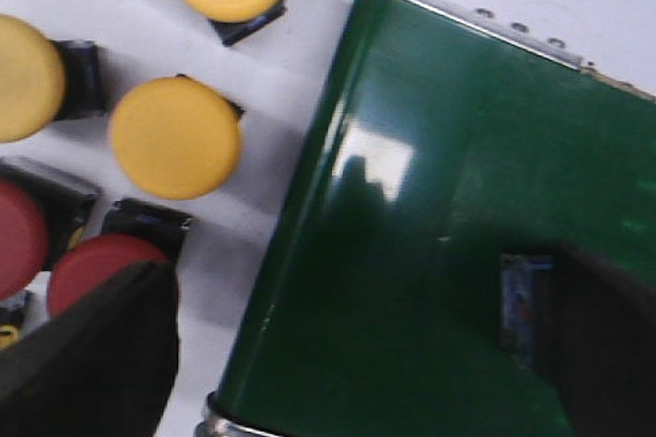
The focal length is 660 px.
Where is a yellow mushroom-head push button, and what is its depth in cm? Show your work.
Location: (174, 127)
Endpoints: (111, 138), (240, 138)
Size in the image = 240 - 111 = 129 px
Physical size: about 3.8 cm
Depth = focal length * physical size / size in the image = 660 * 3.8 / 129 = 19.4 cm
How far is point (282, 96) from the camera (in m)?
0.28
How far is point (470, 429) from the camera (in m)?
0.23
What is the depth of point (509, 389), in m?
0.23
